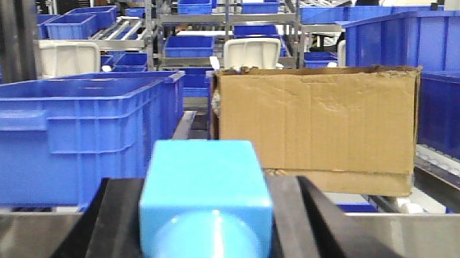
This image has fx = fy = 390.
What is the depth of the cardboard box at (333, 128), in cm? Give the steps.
Physical span ≈ 28.8 cm
Edges: (217, 122), (416, 133)
Span in the image = √((416 − 217)² + (133 − 122)²) = 199 px
Depth = focal length × physical span ÷ span in the image = 390 × 28.8 ÷ 199 = 56.4 cm
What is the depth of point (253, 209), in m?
0.087
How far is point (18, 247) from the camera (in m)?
0.518
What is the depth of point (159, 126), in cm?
76.1
